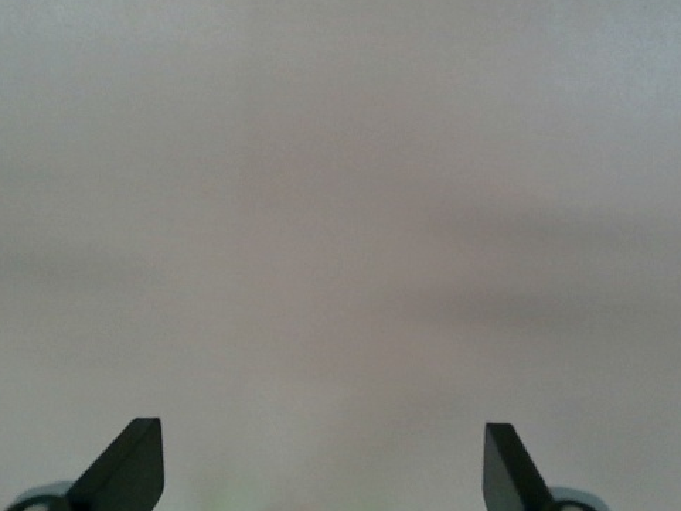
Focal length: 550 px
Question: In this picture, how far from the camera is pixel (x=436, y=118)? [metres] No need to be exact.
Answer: It's 0.55 m away.

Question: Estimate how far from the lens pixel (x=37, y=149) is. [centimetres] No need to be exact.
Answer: Around 56 cm.

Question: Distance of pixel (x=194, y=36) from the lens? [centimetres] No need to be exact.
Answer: The camera is 53 cm from pixel (x=194, y=36).

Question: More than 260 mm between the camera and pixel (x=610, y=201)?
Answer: yes

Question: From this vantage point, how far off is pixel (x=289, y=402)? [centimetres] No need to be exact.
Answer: Pixel (x=289, y=402) sits about 65 cm away.

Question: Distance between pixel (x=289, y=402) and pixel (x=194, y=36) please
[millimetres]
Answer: Close to 413 mm.

